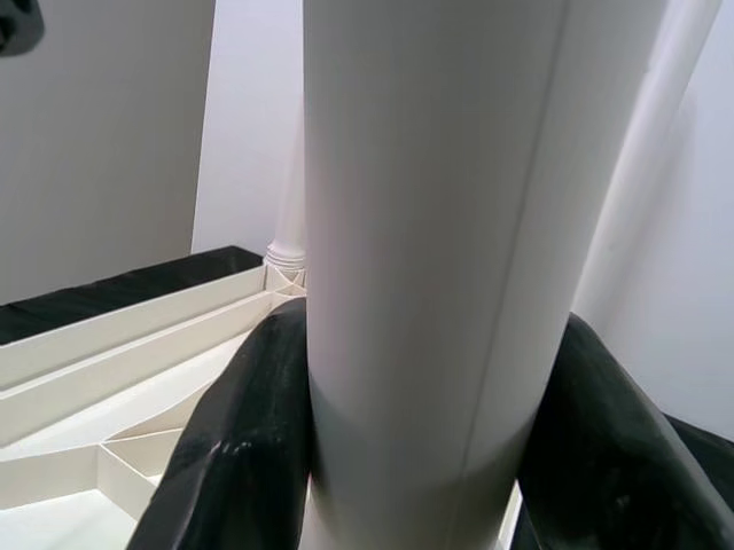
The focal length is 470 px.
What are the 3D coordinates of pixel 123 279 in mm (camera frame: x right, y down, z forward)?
(-283, 11, 545)

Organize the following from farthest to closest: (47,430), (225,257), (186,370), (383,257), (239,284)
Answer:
(225,257)
(239,284)
(186,370)
(47,430)
(383,257)

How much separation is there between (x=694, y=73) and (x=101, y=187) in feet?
2.71

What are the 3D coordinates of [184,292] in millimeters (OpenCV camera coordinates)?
(-182, 23, 469)

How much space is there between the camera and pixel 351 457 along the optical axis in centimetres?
6.4

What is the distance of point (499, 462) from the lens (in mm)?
64

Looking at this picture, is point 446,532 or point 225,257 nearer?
point 446,532

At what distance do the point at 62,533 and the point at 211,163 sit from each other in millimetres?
593

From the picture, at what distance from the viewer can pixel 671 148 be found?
0.43 m

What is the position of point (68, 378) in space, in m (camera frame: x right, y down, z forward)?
(-0.209, 0.077, 0.327)

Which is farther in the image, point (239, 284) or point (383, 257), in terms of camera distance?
point (239, 284)

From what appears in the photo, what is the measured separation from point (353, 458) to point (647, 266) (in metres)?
0.49

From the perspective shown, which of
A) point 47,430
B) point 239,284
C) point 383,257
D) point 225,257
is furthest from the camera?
point 225,257

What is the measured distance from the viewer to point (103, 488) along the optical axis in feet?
0.86

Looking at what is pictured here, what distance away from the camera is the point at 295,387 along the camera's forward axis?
64mm

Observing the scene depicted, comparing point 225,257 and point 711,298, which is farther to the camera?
point 225,257

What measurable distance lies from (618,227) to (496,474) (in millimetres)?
463

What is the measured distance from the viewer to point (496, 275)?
0.05m

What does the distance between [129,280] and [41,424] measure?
273 millimetres

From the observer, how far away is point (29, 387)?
31.2 cm

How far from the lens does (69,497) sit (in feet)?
0.83

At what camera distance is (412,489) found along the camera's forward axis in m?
0.06
